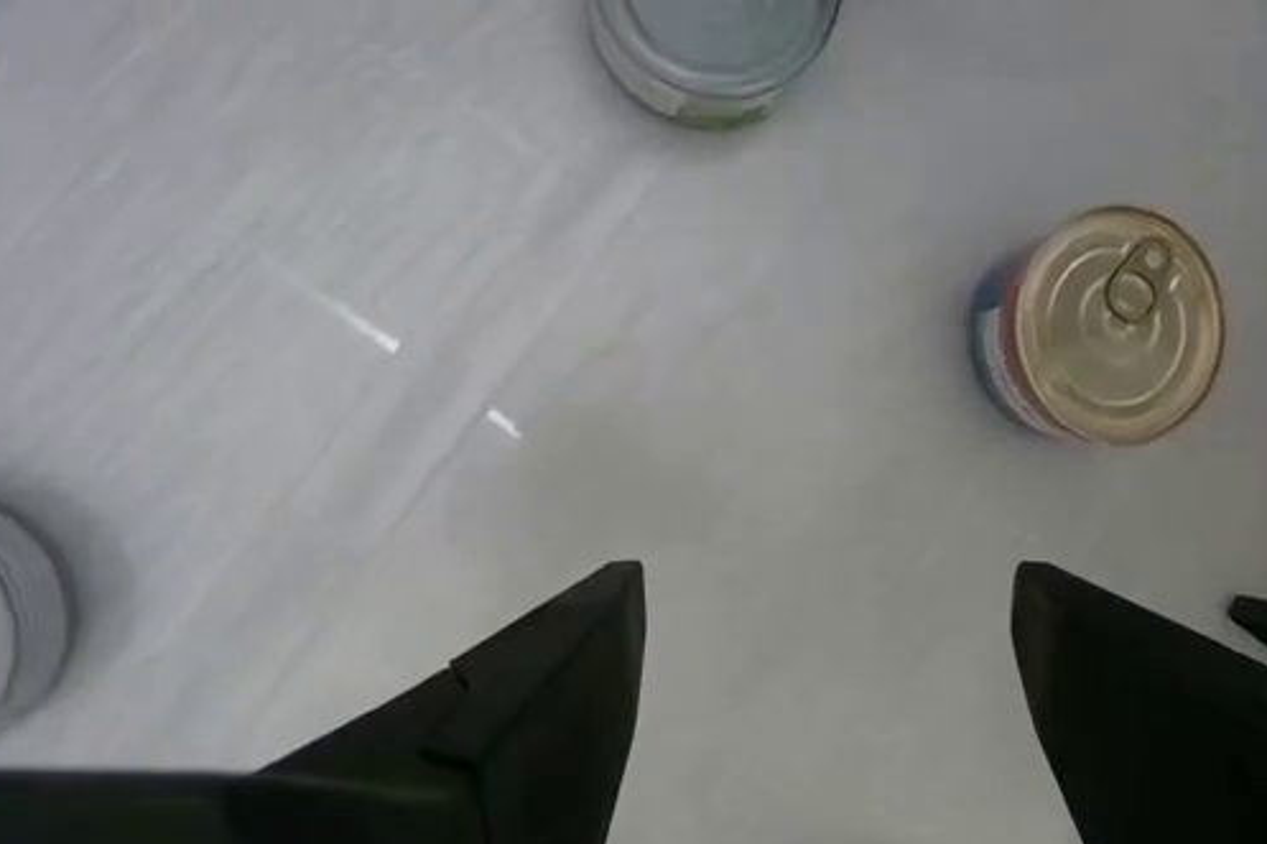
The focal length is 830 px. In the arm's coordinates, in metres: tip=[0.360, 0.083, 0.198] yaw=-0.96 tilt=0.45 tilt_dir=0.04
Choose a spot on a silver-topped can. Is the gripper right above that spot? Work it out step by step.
Silver-topped can: pixel (1094, 330)
Spot straight below the gripper: (643, 532)
Error right in the picture ≈ 0.155 m
Error up in the picture ≈ 0.072 m
Picture right, in the arm's axes = (cos(yaw), sin(yaw)) = (cos(-0.96), sin(-0.96)) = (0.574, -0.819)
Picture up, in the arm's axes = (-sin(yaw), cos(yaw)) = (0.819, 0.574)
Move = error right × picture right + error up × picture up = 0.155 × (0.574, -0.819) + 0.072 × (0.819, 0.574) = (0.148, -0.086) m
Goal = tip + move = (0.360, 0.083) + (0.148, -0.086) = (0.508, -0.003) m
Length of the move = √(0.148² + (-0.086)²) = 0.171 m
Lined up (within 0.02 m)? 0.171 ≥ 0.02, so no
